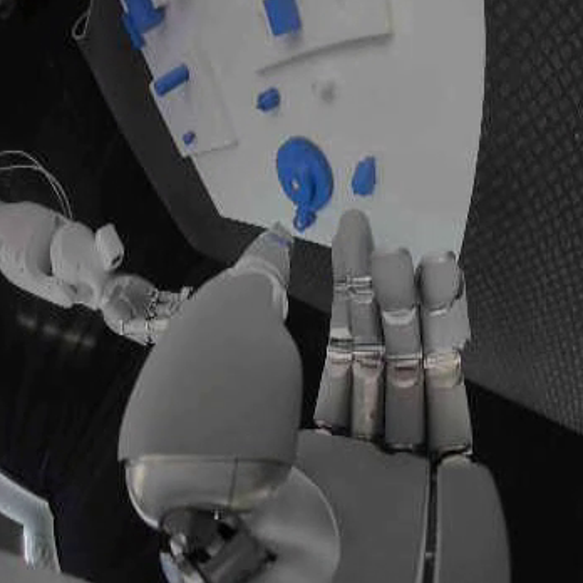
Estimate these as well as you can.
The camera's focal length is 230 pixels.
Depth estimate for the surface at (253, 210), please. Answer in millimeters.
311mm or so.
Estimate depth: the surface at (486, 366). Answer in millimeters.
Its depth is about 192mm.
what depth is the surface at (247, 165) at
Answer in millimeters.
Close to 254mm.
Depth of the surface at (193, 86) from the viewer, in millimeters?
About 196mm.
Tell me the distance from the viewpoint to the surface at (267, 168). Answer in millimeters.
The surface at (267, 168) sits about 236mm away.
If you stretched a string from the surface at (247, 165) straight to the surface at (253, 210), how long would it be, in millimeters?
Just about 65mm.
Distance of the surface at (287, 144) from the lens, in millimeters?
Depth: 184mm.
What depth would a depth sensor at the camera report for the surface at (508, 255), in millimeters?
That's 119mm.
